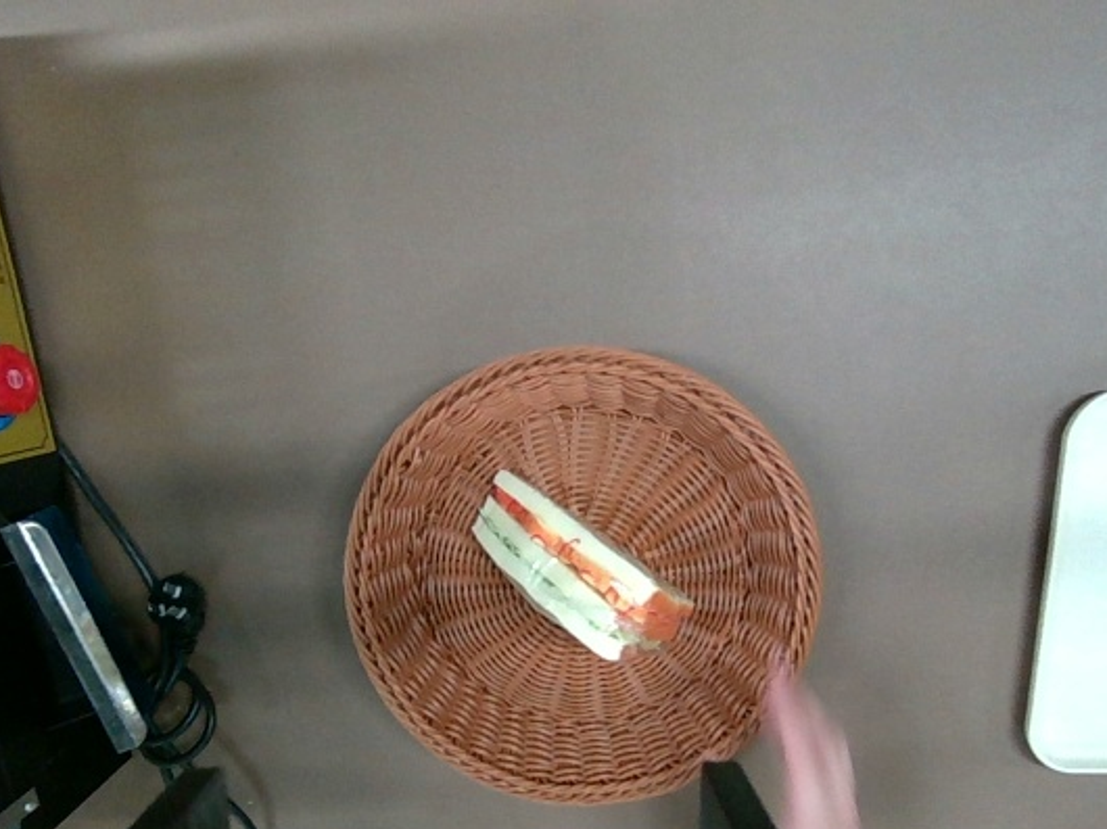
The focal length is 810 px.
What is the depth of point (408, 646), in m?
0.535
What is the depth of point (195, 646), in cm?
58.1
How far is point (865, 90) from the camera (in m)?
0.478
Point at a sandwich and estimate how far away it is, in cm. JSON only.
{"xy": [577, 566], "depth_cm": 45.6}
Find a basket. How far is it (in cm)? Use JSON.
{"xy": [437, 667], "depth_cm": 54.7}
